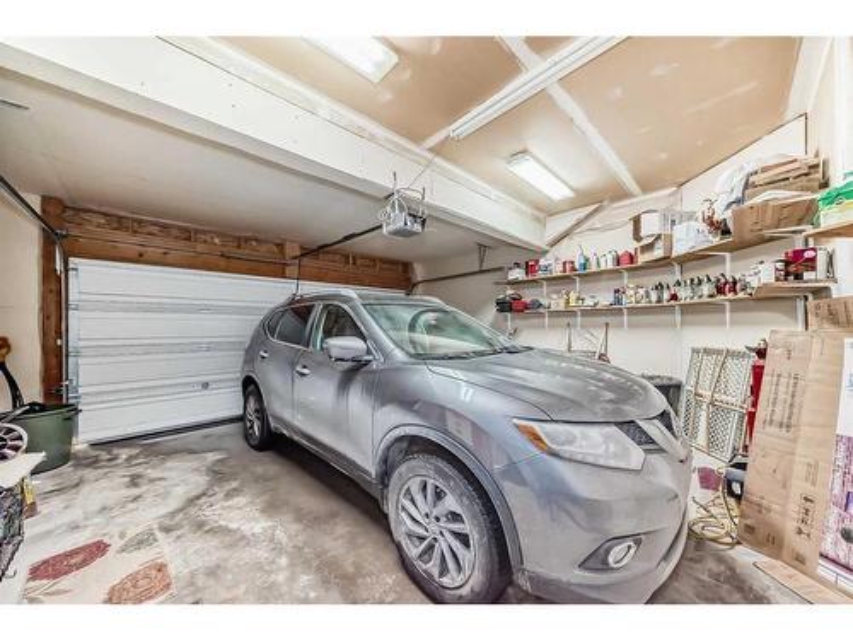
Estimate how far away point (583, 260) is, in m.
4.330
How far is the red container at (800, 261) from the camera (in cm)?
221.9
